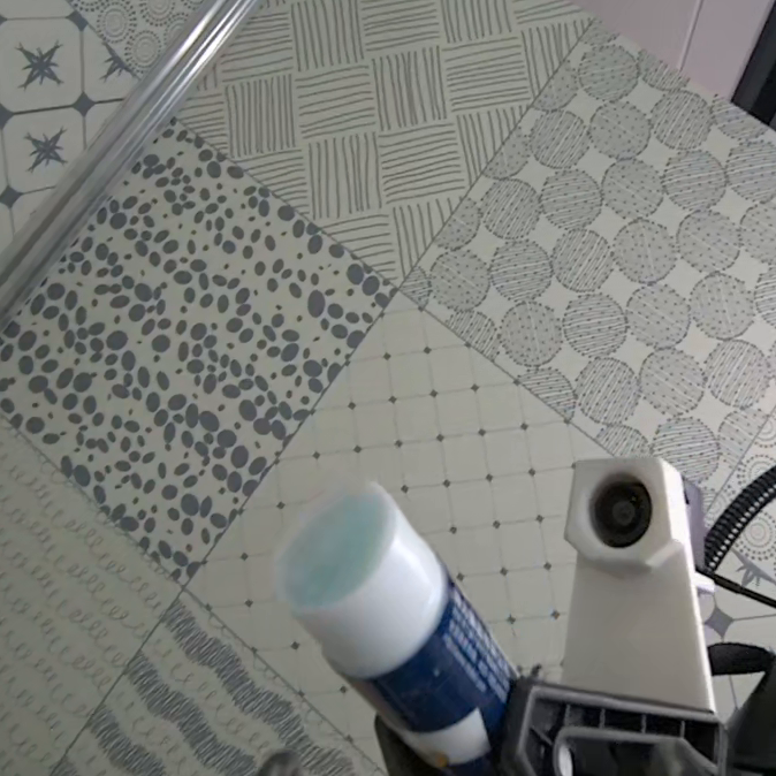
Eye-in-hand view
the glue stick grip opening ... 2 cm
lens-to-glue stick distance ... 12 cm
